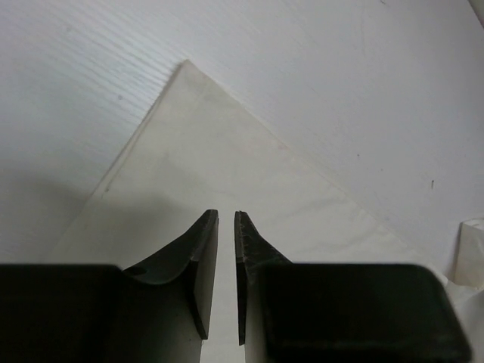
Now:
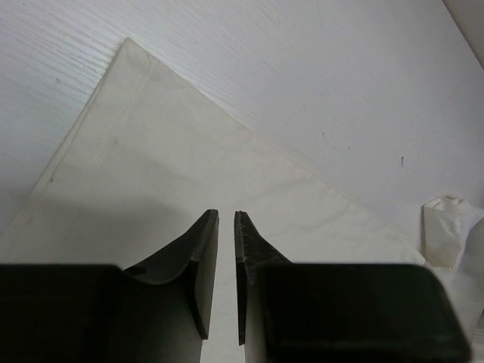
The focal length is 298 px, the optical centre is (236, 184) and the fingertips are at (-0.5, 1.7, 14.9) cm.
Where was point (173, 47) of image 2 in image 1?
[227, 69]
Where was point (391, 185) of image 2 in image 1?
[421, 208]
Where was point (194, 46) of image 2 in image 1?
[246, 68]
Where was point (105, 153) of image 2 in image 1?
[157, 166]
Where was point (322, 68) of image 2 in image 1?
[360, 89]
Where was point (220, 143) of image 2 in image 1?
[262, 161]
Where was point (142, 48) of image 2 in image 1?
[199, 70]
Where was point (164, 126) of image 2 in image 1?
[212, 144]
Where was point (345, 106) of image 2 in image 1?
[380, 127]
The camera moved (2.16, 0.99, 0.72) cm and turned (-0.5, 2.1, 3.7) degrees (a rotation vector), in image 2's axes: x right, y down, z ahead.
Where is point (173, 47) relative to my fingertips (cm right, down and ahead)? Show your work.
In image 1: (227, 69)
Lens distortion: small
With the camera's turn undone = (227, 69) rotated by (0.5, -2.1, -3.7) degrees = (208, 67)
Shift in x = 208 - 173 = 35 px
Pixels from centre = 208 - 236 = -28 px
Depth = (focal length * move right - pixels from centre * move ahead) / shift = (298 * 2.16 - (-28) * 0.72) / 35 = (643.68 - (-20.16)) / 35 = 663.84 / 35 = 19.0 cm
Right of the camera = (x - centre x) * depth / focal length = (173 - 236) * 19.0 / 298 = -4.0 cm
Down from the camera = (y - centre y) * depth / focal length = (47 - 184) * 19.0 / 298 = -8.7 cm
From the fingertips = (right, down, depth) - fingertips = (-4.0, -8.7, 19.0) - (-0.5, 1.7, 14.9) = (-3.5, -10.4, 4.1) cm
Between the fingers? no
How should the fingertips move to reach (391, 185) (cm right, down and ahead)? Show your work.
In image 1: (421, 208)
Lens distortion: small
With the camera's turn undone = (421, 208) rotated by (0.5, -2.1, -3.7) degrees = (407, 194)
Shift in x = 407 - 391 = 16 px
Pixels from centre = 407 - 236 = 171 px
Depth = (focal length * move right - pixels from centre * move ahead) / shift = (298 * 2.16 - 171 * 0.72) / 16 = (643.68 - 123.12) / 16 = 520.56 / 16 = 32.5 cm
Right of the camera = (x - centre x) * depth / focal length = (391 - 236) * 32.5 / 298 = 16.9 cm
Down from the camera = (y - centre y) * depth / focal length = (185 - 184) * 32.5 / 298 = 0.1 cm
From the fingertips = (right, down, depth) - fingertips = (16.9, 0.1, 32.5) - (-0.5, 1.7, 14.9) = (17.4, -1.6, 17.6) cm
Between the fingers? no
